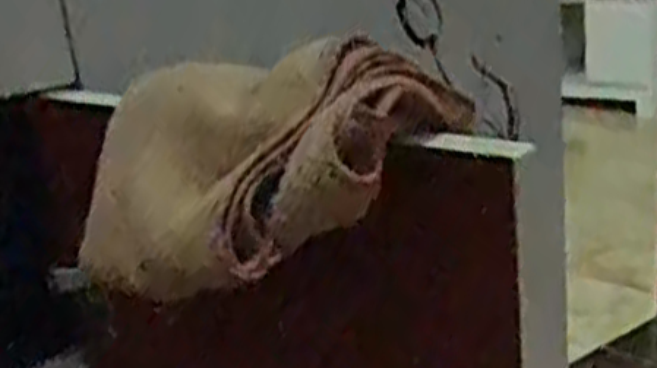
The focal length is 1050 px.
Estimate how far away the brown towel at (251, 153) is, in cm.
39.9
